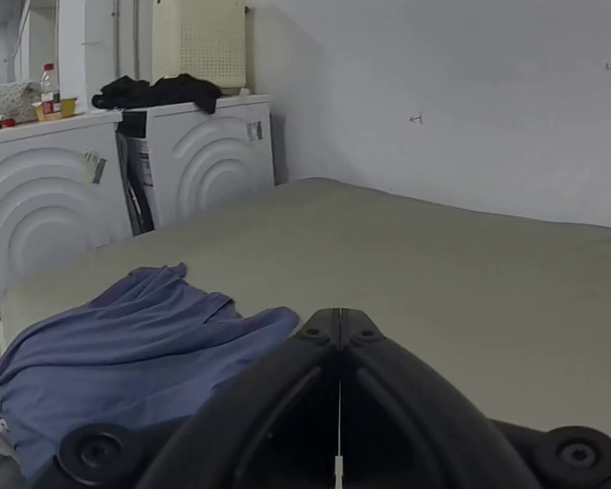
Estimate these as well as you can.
Tell me the distance from the camera to the spot at pixel (x=479, y=22).
a: 1.66 meters
b: 0.39 meters
c: 0.19 meters
d: 0.81 meters
Answer: d
Tell me the distance from the camera to the spot at pixel (x=199, y=305).
a: 0.62 meters
b: 0.40 meters
c: 0.96 meters
Answer: a
Tell me the distance from the camera to the spot at pixel (x=478, y=165).
a: 1.00 meters
b: 0.47 meters
c: 0.11 meters
d: 0.22 meters
Answer: a
Tell me the distance from the camera to the spot at pixel (x=199, y=90).
a: 1.91 meters
b: 3.37 meters
c: 1.08 meters
d: 5.95 meters
Answer: c
Tell me the distance from the camera to the spot at pixel (x=436, y=160).
a: 1.95 meters
b: 1.09 meters
c: 0.61 meters
Answer: b
Tell me the distance from the camera to the spot at pixel (x=513, y=339).
a: 0.47 meters
b: 0.18 meters
c: 0.29 meters
Answer: a
Estimate the real-world distance between the spot at pixel (x=479, y=22) and the spot at pixel (x=575, y=339).
a: 0.93 meters
b: 1.77 meters
c: 3.37 meters
Answer: a
